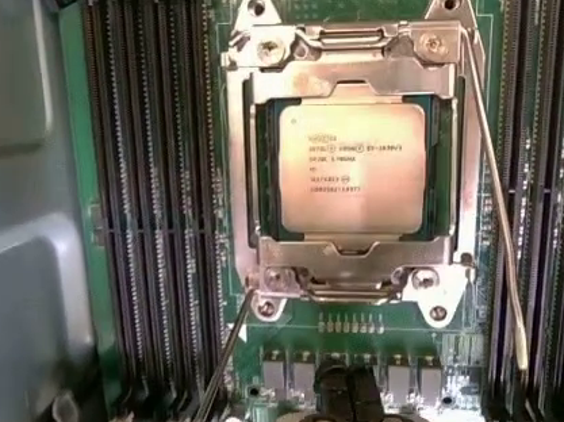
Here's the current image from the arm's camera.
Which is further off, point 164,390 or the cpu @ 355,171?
point 164,390

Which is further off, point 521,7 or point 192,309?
point 192,309

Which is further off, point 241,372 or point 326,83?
point 241,372

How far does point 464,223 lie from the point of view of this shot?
160 mm

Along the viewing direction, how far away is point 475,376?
171 mm

